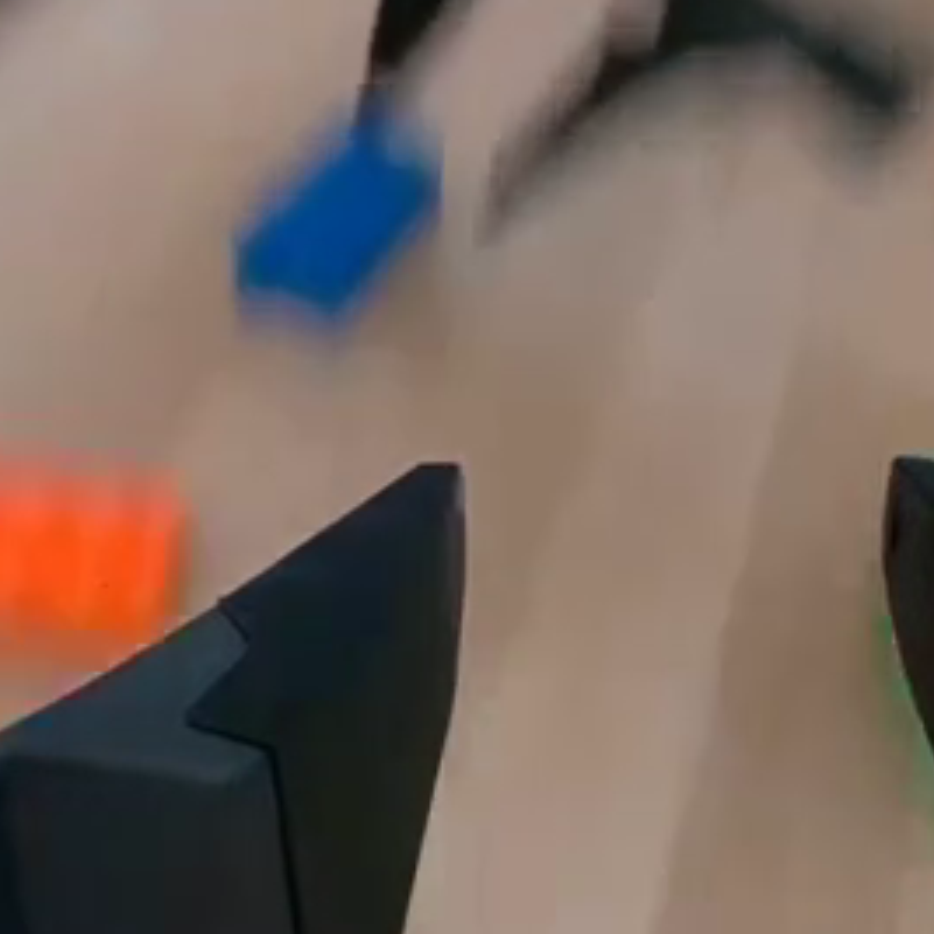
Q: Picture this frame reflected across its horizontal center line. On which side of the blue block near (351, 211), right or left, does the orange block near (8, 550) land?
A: left
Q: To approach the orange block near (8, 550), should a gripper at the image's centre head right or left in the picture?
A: left
